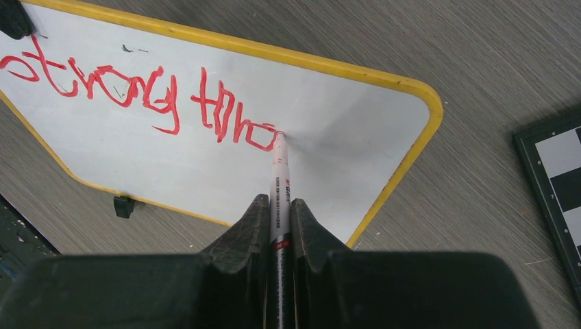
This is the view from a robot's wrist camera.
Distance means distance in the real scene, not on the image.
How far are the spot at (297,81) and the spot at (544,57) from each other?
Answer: 292 mm
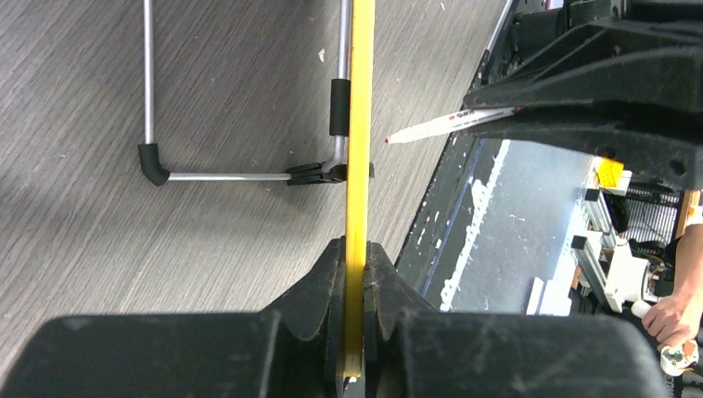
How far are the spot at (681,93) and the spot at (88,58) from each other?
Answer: 276 mm
